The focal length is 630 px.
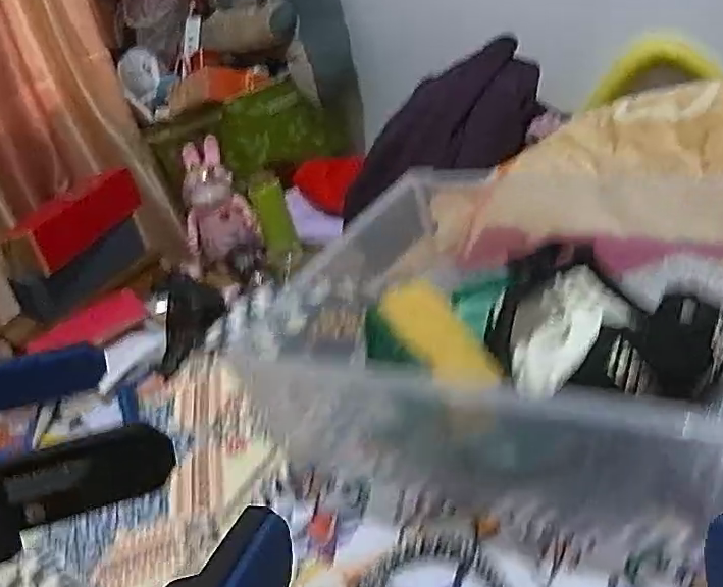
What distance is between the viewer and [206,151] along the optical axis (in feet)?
3.902

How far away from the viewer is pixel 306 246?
47.27 inches

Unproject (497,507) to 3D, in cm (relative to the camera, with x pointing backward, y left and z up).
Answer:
(-22.7, -5.0, -8.1)

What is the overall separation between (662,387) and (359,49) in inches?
71.53

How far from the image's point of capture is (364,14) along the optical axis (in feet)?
5.754

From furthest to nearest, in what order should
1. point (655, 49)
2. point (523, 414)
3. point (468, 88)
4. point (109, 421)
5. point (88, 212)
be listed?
point (655, 49)
point (88, 212)
point (468, 88)
point (109, 421)
point (523, 414)

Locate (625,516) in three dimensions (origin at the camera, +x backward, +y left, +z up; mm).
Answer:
(-190, -88, -75)

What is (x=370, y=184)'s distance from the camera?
97.0 centimetres

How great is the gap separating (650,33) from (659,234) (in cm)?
134.6

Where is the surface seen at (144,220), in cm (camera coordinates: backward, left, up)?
(-185.2, 67.1, 23.0)

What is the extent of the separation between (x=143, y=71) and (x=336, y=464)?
76.23 inches

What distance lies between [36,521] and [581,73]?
5.400 ft

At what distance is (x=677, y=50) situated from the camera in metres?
1.313

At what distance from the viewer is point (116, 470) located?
136 mm

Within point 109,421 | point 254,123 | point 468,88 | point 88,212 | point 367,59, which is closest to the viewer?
point 109,421

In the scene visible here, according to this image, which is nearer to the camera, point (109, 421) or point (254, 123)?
point (109, 421)

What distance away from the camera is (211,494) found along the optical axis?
0.998 ft

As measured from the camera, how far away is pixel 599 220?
0.300m

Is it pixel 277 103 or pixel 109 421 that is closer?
pixel 109 421

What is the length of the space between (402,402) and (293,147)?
5.351 ft

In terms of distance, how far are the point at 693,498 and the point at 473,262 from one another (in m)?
0.213

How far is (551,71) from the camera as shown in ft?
5.089

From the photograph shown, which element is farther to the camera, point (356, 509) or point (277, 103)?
point (277, 103)
